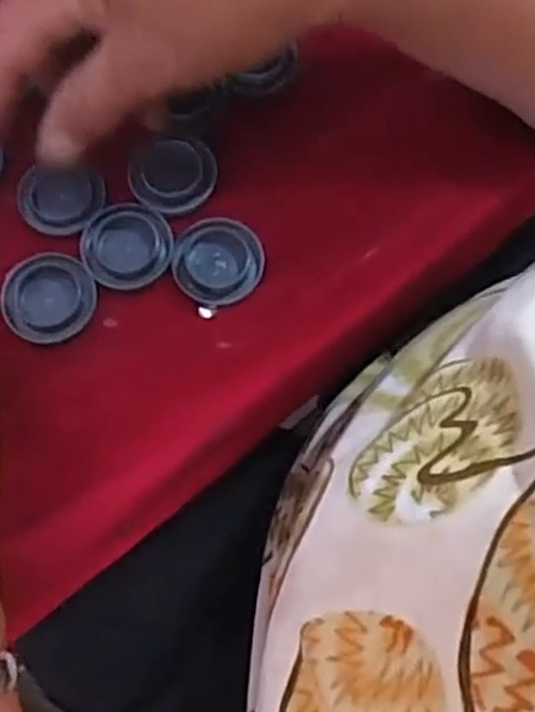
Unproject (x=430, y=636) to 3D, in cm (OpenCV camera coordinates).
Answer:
(3.7, 6.4, 19.0)

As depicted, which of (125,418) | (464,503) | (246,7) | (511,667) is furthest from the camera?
(125,418)

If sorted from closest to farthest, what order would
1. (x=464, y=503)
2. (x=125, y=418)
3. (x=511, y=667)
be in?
(x=511, y=667), (x=464, y=503), (x=125, y=418)

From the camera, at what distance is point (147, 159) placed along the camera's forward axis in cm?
29.3

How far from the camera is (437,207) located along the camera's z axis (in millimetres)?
303

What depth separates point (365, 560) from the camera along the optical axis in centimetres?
21.4

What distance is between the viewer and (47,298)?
0.283m

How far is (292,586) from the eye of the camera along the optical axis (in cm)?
22.5

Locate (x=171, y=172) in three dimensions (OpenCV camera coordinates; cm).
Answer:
(-3.7, -7.0, 29.5)

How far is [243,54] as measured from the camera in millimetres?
240

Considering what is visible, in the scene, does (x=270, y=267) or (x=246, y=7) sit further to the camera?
(x=270, y=267)

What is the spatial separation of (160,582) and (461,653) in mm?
227

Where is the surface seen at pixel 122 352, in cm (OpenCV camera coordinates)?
(-5.2, -0.2, 28.3)

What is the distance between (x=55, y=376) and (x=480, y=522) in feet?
0.496

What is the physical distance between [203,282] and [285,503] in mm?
128

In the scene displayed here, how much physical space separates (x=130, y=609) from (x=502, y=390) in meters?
0.229

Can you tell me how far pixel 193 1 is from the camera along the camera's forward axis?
23.1 centimetres

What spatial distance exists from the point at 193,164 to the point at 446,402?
131mm

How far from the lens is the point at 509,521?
194 millimetres

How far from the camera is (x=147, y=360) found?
11.12 inches

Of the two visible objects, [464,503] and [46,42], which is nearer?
[464,503]

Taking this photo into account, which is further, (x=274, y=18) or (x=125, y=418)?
(x=125, y=418)
